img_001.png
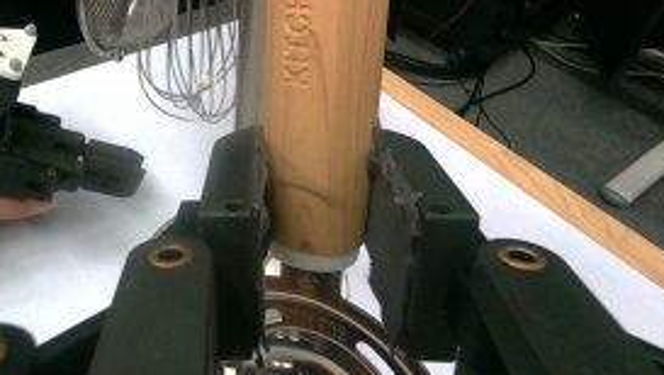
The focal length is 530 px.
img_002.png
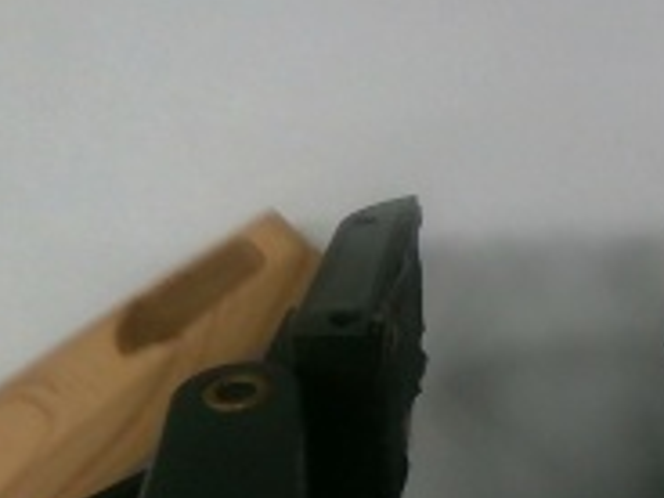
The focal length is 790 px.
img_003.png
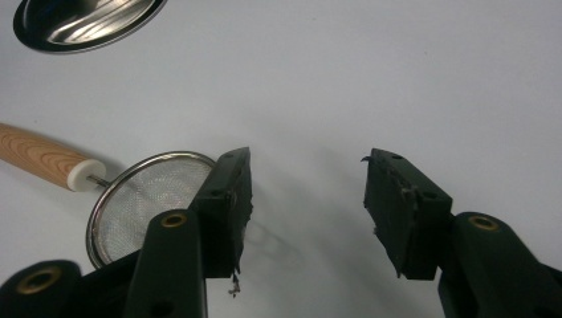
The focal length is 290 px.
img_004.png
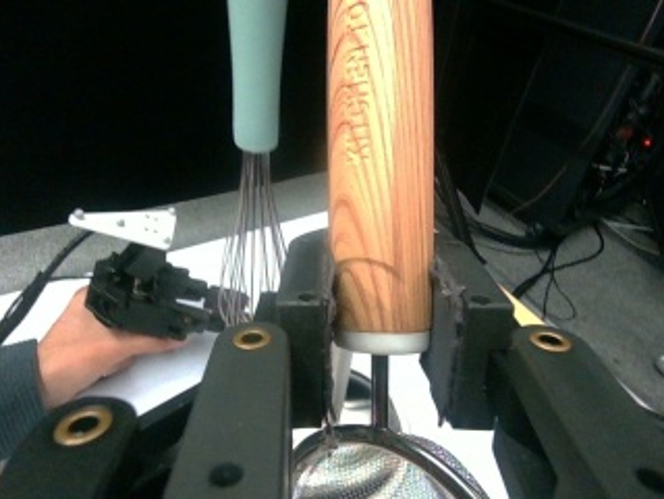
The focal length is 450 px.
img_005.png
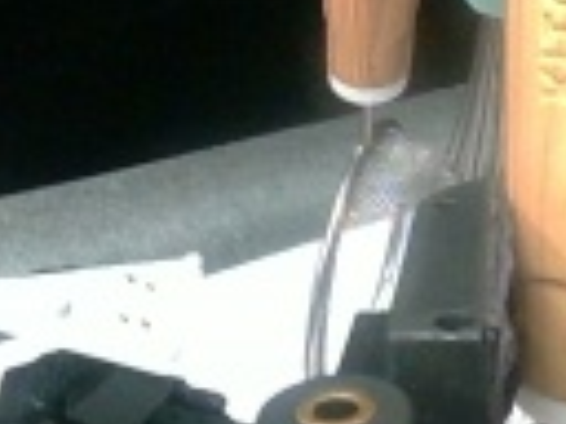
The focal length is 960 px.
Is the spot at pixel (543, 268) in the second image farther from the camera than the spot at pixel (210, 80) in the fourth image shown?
no
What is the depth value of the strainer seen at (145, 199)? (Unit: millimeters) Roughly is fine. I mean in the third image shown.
164 mm
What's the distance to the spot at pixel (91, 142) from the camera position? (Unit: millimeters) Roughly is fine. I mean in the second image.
160 mm
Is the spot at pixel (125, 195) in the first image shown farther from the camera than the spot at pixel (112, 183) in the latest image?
no
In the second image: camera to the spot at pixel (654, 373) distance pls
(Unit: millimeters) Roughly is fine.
114 mm
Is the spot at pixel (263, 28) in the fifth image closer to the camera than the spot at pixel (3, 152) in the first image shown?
no
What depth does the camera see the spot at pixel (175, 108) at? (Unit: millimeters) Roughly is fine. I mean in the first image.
486 mm
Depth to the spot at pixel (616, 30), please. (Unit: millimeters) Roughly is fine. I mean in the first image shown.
1655 mm
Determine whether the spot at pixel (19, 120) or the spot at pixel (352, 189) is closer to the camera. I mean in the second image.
the spot at pixel (352, 189)
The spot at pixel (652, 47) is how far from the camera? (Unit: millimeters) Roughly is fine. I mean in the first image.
1914 mm
